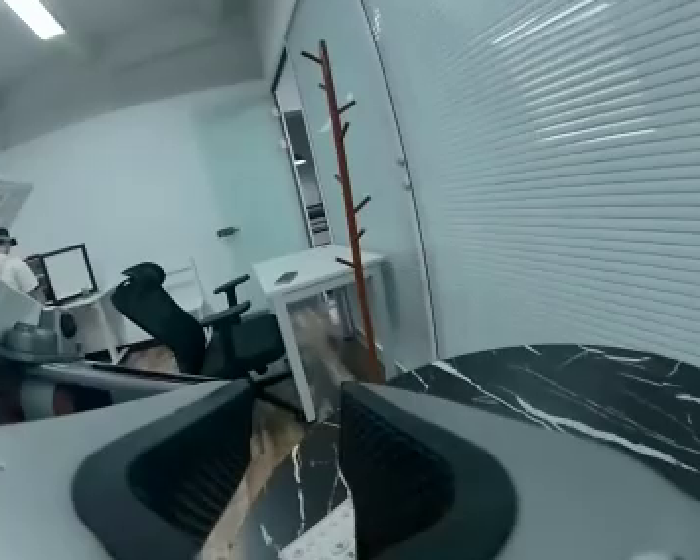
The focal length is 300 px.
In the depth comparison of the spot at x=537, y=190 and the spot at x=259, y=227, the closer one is the spot at x=537, y=190.
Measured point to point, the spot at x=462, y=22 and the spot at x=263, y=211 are 261cm apart.
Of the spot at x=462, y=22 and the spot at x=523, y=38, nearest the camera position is the spot at x=523, y=38.
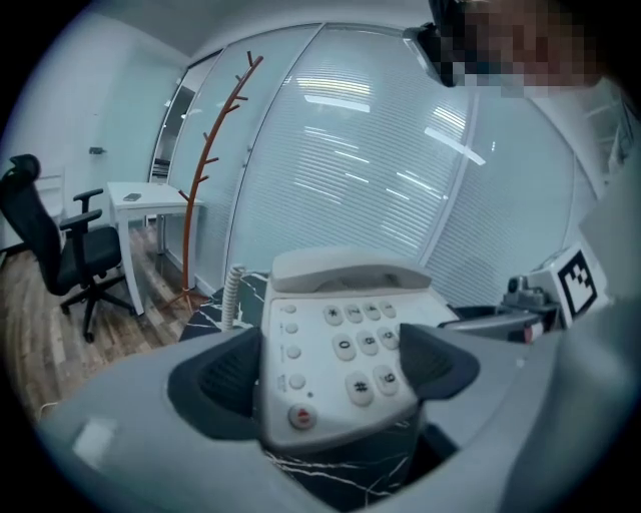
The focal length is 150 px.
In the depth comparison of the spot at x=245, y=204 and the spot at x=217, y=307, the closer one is the spot at x=217, y=307.
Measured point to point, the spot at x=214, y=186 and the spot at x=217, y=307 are 96cm apart.
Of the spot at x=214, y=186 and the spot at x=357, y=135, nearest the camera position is the spot at x=357, y=135.
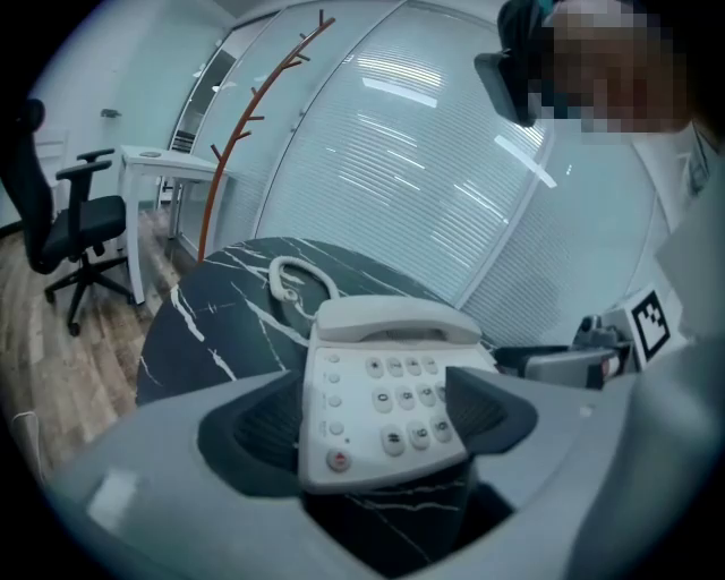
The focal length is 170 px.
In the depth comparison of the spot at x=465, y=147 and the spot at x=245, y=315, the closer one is the spot at x=245, y=315.
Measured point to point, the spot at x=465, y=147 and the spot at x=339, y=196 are 60cm apart.
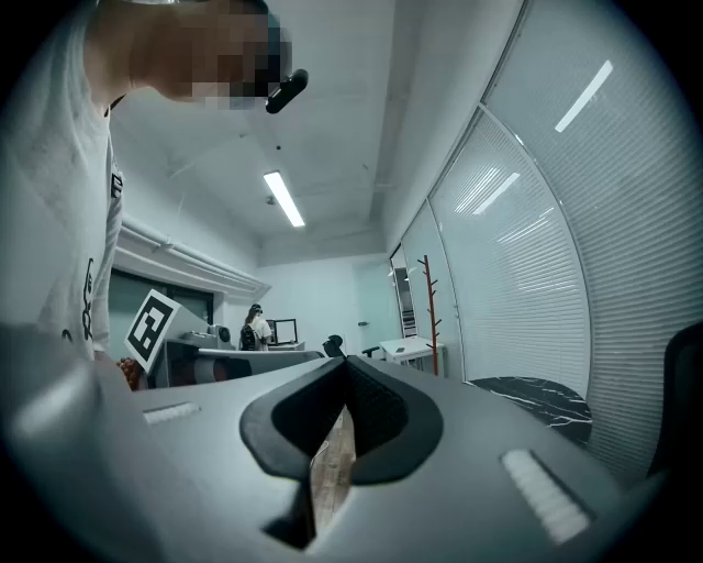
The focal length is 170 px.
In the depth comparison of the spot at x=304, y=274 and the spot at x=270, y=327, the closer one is the spot at x=270, y=327.
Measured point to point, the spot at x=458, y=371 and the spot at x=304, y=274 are 338cm apart.
